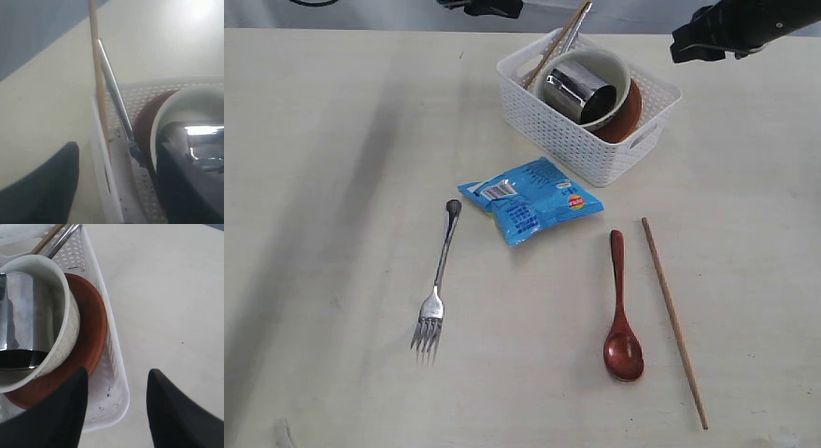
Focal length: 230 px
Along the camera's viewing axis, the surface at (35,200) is 6.5 centimetres out.
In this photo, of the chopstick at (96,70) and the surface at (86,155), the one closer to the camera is the chopstick at (96,70).
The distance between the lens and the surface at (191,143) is 20.4 centimetres.
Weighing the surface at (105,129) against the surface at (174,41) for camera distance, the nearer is the surface at (105,129).
